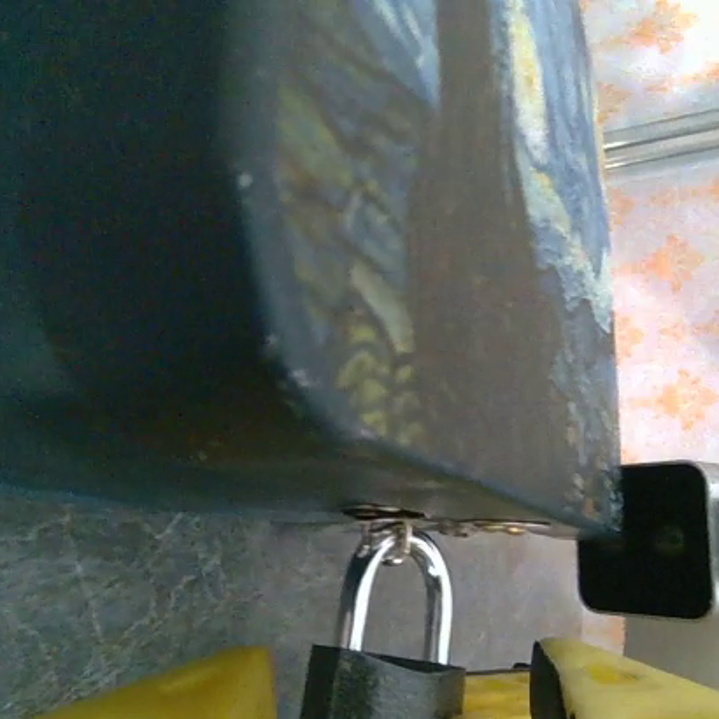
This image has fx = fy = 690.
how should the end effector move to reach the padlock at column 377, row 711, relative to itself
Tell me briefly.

Roughly 0.005 m left, 0.008 m down and 0.002 m forward.

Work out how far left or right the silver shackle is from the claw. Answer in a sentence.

That's 0.004 m left.

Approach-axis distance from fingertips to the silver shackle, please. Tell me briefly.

About 0.029 m.

